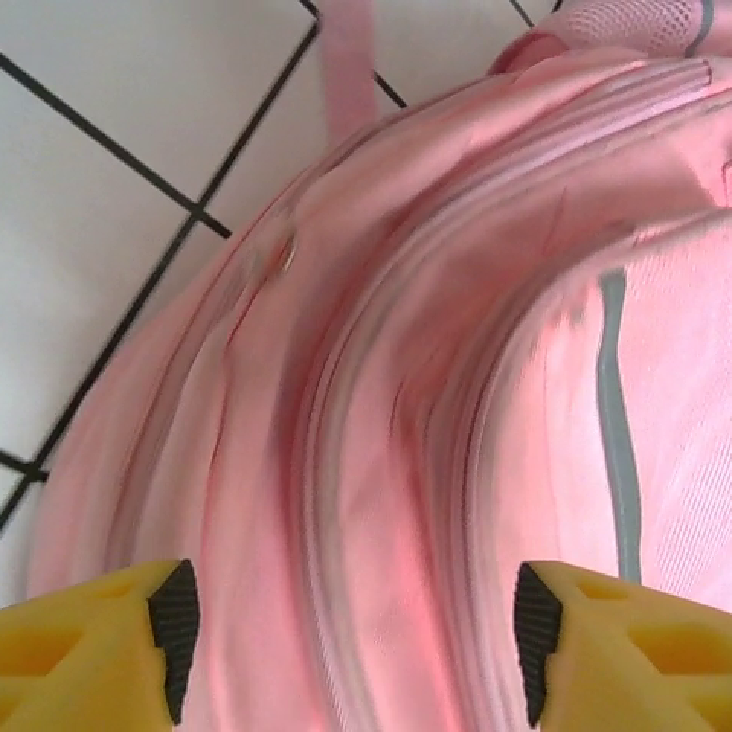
Query: Aligning with the bag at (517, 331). Lateral correction? Vertical correction, in inches?
Result: right: 1.4, up: 0.8
Query: Aligning with the pink strap at (357, 92). Lateral correction? Vertical correction, in inches?
Result: right: 0.1, up: 2.5
Query: How much further along its pointing direction must the tool tip go to reach the level of the bag, in inches? Just the number.
Result: 2.2
Query: Report the depth value at the pink strap at (357, 92). In inches, please. Just the number.
Result: 9.9
